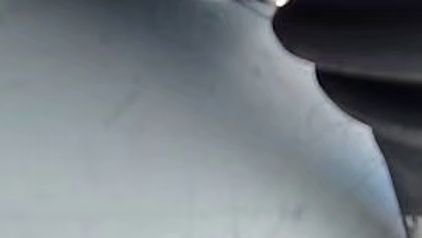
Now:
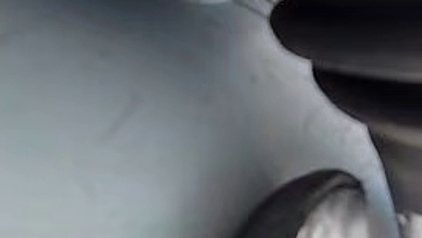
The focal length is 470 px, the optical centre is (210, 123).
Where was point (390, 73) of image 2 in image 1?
on the gripper
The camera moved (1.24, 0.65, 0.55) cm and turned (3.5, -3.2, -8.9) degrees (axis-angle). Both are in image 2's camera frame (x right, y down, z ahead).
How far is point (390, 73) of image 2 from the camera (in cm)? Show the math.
In image 1: it moves with the camera, so can't triangulate
Depth ≈ 5.8 cm
